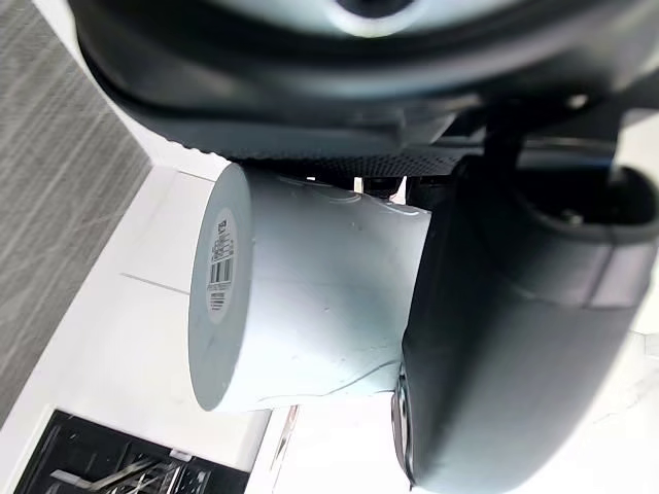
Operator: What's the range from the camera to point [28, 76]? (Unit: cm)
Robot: 72.1 cm.
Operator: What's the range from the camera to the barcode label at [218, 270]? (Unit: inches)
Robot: That's 3.4 in.
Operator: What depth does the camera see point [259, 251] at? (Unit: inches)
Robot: 2.8 in.
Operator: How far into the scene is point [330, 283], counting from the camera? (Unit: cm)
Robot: Its depth is about 7.6 cm.
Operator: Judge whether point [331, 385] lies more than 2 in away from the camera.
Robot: Yes
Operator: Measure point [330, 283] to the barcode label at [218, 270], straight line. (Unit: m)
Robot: About 0.034 m, straight-line.
